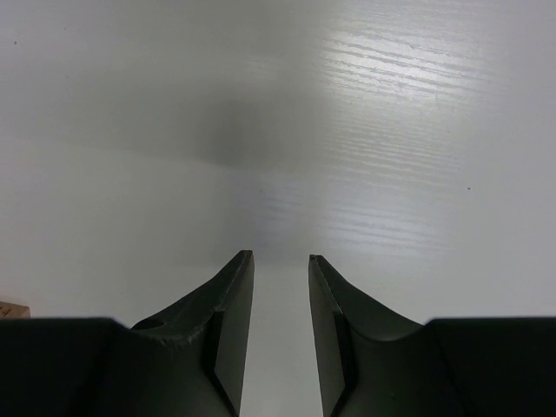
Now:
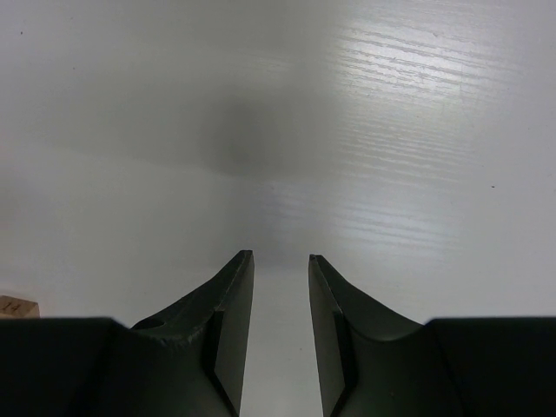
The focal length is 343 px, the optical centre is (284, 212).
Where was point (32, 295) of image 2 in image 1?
[23, 299]
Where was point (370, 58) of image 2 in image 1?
[352, 68]
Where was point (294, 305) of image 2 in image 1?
[283, 304]
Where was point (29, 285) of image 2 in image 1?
[20, 289]
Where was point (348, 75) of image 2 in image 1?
[332, 84]
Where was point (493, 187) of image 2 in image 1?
[469, 188]
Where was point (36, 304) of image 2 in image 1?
[27, 308]
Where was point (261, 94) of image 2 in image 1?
[249, 102]
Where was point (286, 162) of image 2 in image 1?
[273, 167]
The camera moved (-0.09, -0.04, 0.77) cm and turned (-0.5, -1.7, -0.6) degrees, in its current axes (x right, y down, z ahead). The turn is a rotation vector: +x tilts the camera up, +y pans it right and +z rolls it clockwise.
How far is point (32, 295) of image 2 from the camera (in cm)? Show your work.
In image 1: (23, 299)
Lens distortion: small
With the camera's turn undone = (23, 299) rotated by (0.5, 1.7, 0.6) degrees = (38, 291)
Shift in x = 38 − 32 = 6 px, too small to triangulate
Depth by eye ≈ 23.0 cm
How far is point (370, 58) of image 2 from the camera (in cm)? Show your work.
In image 1: (352, 68)
Lens distortion: small
With the camera's turn undone = (352, 68) rotated by (0.5, 1.7, 0.6) degrees = (364, 64)
Shift in x = 364 − 370 = -6 px, too small to triangulate
Depth by eye ≈ 15.2 cm
